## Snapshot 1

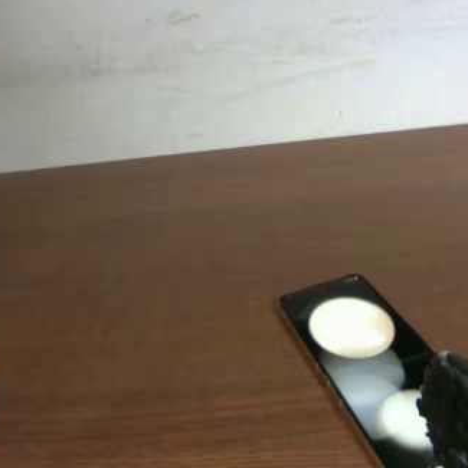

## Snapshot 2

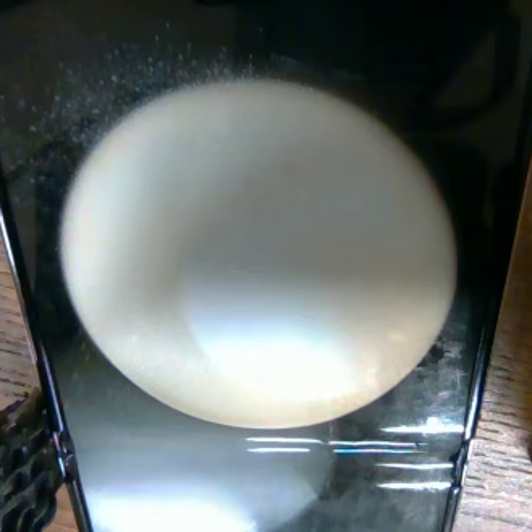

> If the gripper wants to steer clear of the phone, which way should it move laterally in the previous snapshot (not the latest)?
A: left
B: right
A
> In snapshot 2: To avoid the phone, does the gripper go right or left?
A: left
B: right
A
